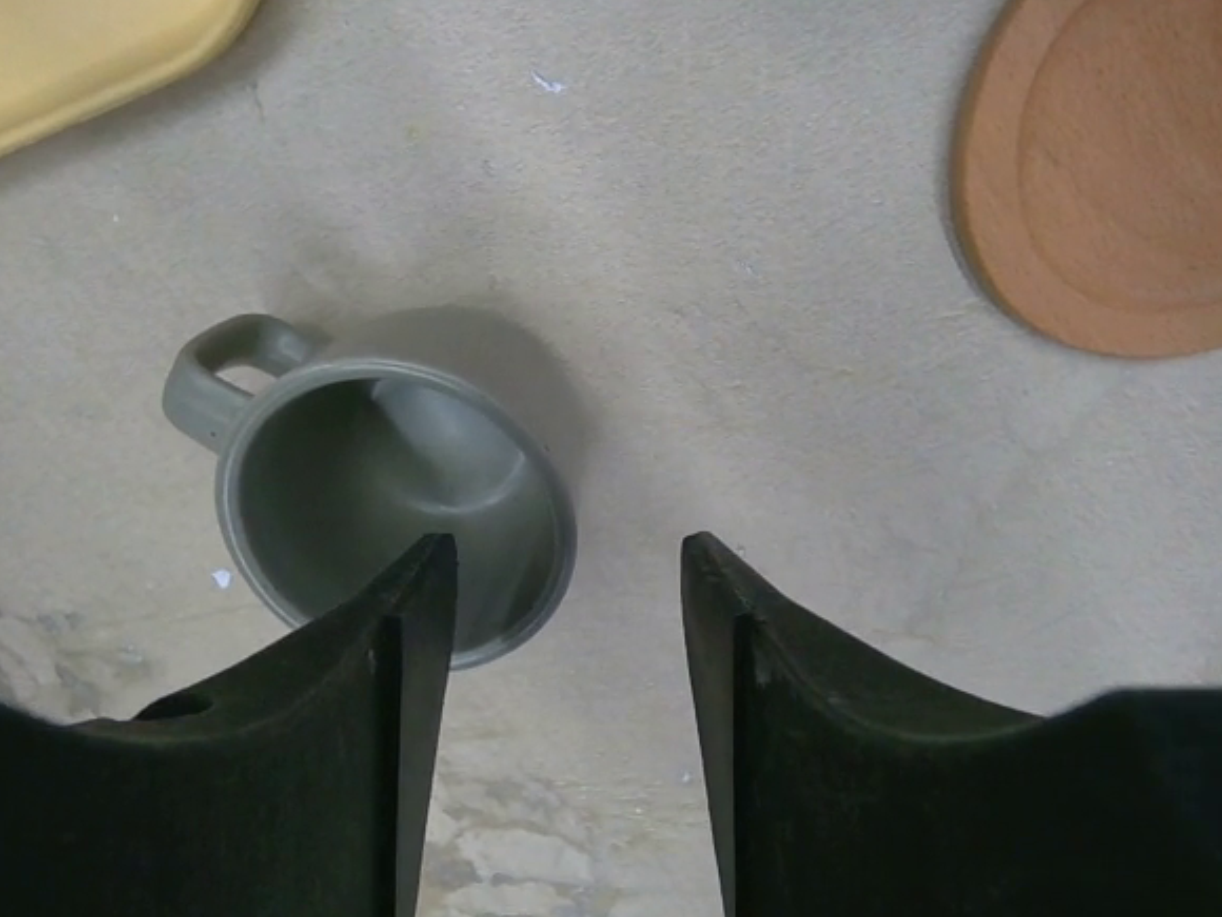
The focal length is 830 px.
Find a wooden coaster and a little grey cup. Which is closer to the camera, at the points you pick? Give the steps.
Wooden coaster: pixel (1096, 127), depth ≈ 15.5 cm
Little grey cup: pixel (399, 428), depth ≈ 19.4 cm
Depths: 15.5 < 19.4
Closer to the camera: wooden coaster
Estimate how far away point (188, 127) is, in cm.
17.3
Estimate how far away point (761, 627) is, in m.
0.097
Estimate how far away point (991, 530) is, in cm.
20.1
